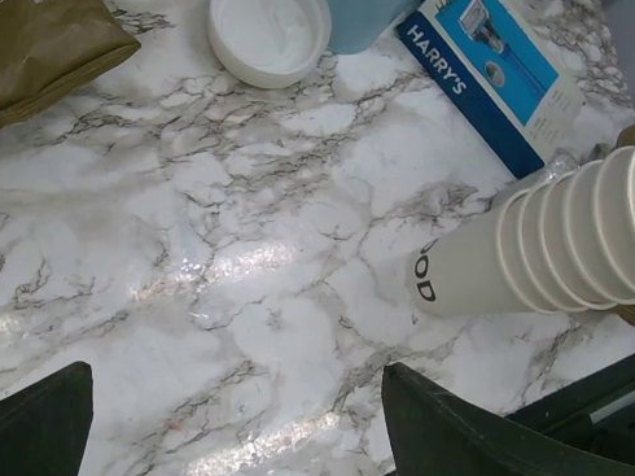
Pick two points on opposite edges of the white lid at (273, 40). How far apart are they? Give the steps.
Physical size ≈ 9.1 cm
Edge pixels: (211, 40), (327, 40)
Size in the image = 327 - 211 = 116 px
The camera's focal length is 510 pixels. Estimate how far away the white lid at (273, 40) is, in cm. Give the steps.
Distance = focal length * physical size / size in the image = 510 * 9.1 / 116 = 40.0 cm
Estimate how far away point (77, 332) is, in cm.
32.5
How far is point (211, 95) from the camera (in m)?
0.386
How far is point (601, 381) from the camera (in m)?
0.517
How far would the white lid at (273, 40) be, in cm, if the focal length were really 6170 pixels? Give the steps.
Distance = focal length * physical size / size in the image = 6170 * 9.1 / 116 = 484.0 cm
